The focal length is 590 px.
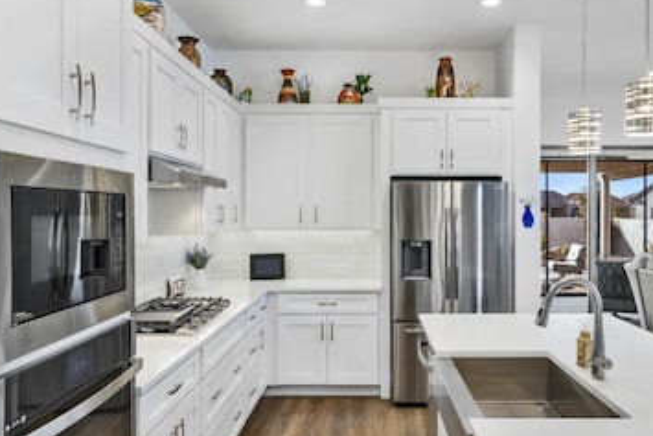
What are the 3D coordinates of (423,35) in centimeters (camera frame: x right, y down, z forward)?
(79, -144, 475)

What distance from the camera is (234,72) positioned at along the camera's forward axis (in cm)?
532

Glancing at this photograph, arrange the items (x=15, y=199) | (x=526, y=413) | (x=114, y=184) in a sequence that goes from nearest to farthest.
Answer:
(x=15, y=199) < (x=114, y=184) < (x=526, y=413)

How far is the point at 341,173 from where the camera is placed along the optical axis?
16.0 ft

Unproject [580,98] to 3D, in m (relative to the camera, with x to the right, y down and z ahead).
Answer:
(3.09, -1.44, 7.05)

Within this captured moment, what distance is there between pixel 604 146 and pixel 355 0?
14.3 ft

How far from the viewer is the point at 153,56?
300 centimetres

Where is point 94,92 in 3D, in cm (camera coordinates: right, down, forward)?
(-65, -35, 175)

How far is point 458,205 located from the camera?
4.33m

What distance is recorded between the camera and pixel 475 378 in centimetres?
227

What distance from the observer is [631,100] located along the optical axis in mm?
2552

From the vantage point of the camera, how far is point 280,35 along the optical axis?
192 inches

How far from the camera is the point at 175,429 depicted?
7.64 ft

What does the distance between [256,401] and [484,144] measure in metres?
2.62

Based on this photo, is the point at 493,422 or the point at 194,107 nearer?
the point at 493,422

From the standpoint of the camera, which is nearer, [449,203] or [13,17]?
[13,17]

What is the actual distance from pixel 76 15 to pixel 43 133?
14.9 inches

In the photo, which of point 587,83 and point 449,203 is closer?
point 449,203

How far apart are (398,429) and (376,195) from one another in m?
1.89

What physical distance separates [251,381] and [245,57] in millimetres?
2839

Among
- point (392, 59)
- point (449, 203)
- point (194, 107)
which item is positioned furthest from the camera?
point (392, 59)

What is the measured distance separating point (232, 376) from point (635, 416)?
244 cm

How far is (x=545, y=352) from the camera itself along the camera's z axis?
2.18m
